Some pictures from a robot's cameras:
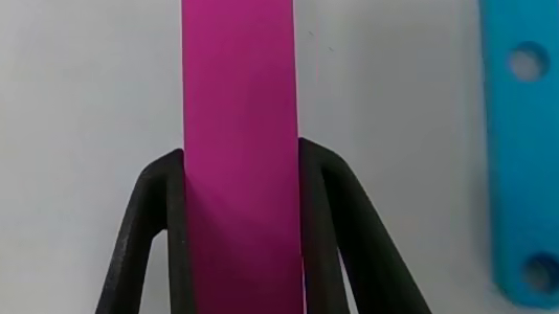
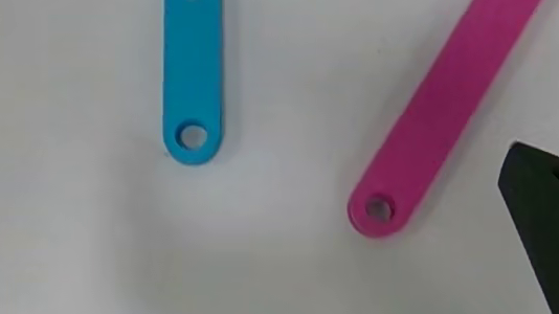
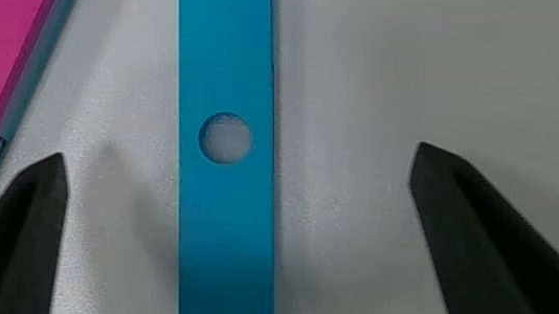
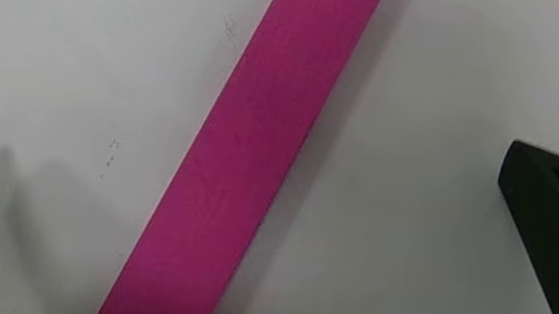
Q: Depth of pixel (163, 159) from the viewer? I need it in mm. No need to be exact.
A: 135 mm
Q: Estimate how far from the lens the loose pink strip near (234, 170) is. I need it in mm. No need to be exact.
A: 126 mm
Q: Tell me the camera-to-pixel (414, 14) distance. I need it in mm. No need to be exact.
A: 145 mm
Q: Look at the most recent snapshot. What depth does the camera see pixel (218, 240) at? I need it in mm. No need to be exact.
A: 122 mm
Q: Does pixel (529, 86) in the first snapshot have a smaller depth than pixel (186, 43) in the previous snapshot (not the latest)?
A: no
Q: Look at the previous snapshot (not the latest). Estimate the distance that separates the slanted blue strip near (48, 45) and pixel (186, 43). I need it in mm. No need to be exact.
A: 31 mm
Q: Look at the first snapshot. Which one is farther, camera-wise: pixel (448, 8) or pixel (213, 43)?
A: pixel (448, 8)
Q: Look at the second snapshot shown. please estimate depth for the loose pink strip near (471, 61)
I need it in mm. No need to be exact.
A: 216 mm
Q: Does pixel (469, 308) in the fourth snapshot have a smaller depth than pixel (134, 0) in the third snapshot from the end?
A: yes
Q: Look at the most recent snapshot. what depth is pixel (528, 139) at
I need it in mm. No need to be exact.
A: 139 mm
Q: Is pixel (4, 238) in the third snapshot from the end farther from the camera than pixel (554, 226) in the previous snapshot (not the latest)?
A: yes
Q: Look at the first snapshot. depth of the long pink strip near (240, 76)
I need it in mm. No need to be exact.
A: 122 mm
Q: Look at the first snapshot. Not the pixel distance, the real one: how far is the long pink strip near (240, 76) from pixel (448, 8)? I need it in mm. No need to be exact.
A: 83 mm
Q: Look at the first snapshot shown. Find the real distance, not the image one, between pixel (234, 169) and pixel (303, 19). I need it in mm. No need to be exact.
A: 74 mm
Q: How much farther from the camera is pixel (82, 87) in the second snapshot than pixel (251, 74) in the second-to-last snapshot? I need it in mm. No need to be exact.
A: 87 mm
